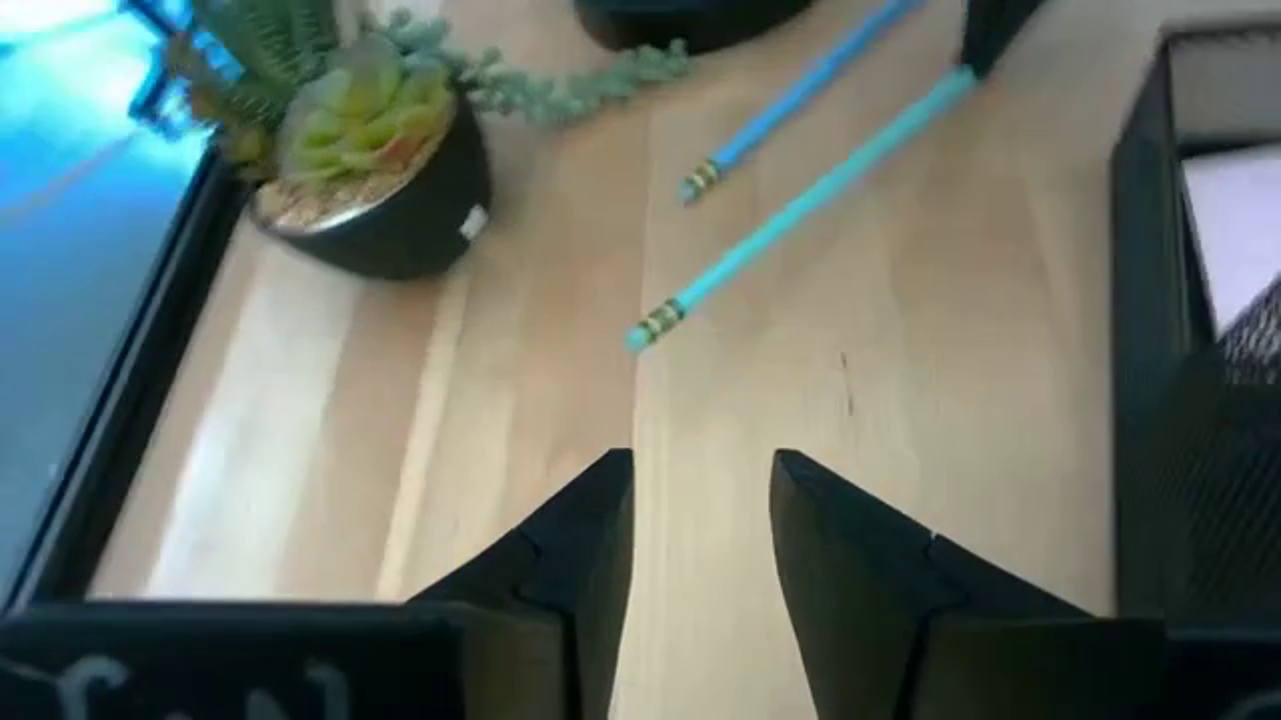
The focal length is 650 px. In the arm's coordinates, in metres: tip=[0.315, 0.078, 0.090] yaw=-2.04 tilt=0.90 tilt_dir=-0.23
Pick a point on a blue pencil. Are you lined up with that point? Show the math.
Blue pencil: at (957, 81)
Where the gripper would land, going straight down: (782, 590)
Offset right in the image ≈ 0.090 m
Offset up in the image ≈ 0.186 m
Image right, in the arm's axes = (cos(yaw), sin(yaw)) = (cos(-2.04), sin(-2.04)) = (-0.452, -0.892)
Image up, in the arm's axes = (-sin(yaw), cos(yaw)) = (0.892, -0.452)
Move = offset right · image right + offset up · image up = 0.090 · (-0.452, -0.892) + 0.186 · (0.892, -0.452) = (0.125, -0.164) m
Target = tip + move = (0.315, 0.078) + (0.125, -0.164) = (0.440, -0.086) m
Distance to move = √(0.125² + (-0.164)²) = 0.206 m
Lined up (within 0.02 m)? 0.206 ≥ 0.02, so no
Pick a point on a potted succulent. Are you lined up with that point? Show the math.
Potted succulent: at (341, 117)
Where the gripper would land, going straight down: (782, 590)
Offset right in the image ≈ -0.132 m
Offset up in the image ≈ 0.157 m
Image right, in the arm's axes = (cos(yaw), sin(yaw)) = (cos(-2.04), sin(-2.04)) = (-0.452, -0.892)
Image up, in the arm's axes = (-sin(yaw), cos(yaw)) = (0.892, -0.452)
Move = offset right · image right + offset up · image up = -0.132 · (-0.452, -0.892) + 0.157 · (0.892, -0.452) = (0.200, 0.047) m
Target = tip + move = (0.315, 0.078) + (0.200, 0.047) = (0.515, 0.125) m
Distance to move = √(0.200² + 0.047²) = 0.205 m
Lined up (within 0.02 m)? 0.205 ≥ 0.02, so no
